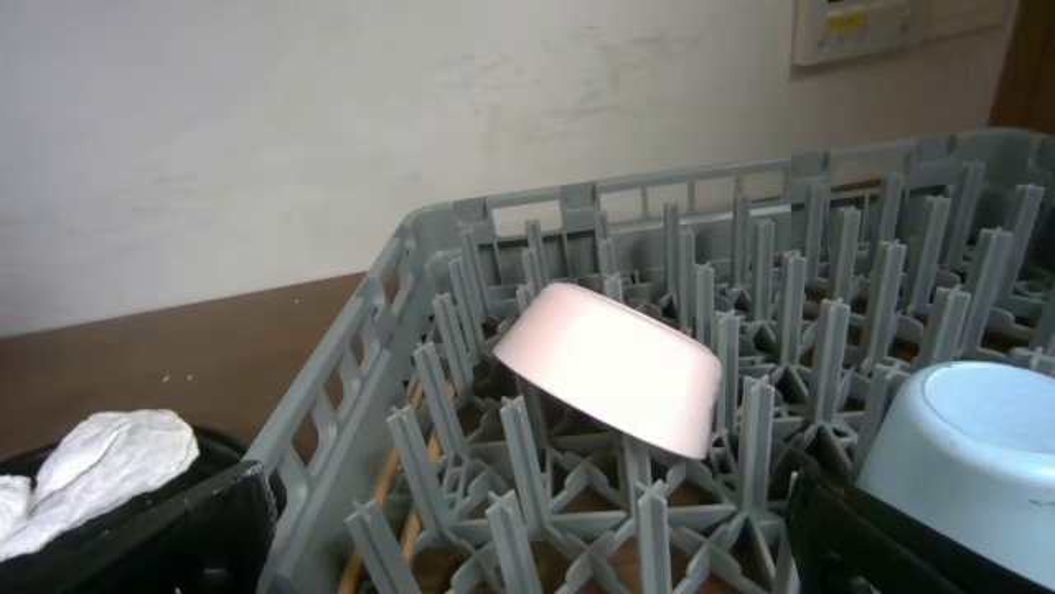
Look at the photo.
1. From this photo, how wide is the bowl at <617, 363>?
I'd estimate 5.3 cm.
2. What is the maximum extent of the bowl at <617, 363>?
My estimate is 10.3 cm.
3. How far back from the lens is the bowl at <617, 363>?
Looks like 23.8 cm.
